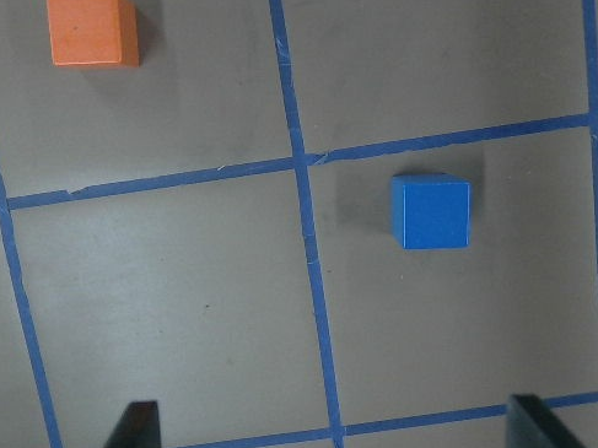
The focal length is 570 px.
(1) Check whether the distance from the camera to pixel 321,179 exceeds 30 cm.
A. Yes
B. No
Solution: A.
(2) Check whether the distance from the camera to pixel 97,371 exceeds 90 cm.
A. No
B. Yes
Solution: A.
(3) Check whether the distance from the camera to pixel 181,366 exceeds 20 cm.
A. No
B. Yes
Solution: B.
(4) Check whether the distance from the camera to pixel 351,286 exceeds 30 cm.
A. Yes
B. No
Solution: A.
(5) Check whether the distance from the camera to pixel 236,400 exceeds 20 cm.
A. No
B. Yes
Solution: B.
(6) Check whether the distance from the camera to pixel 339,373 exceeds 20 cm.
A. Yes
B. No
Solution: A.
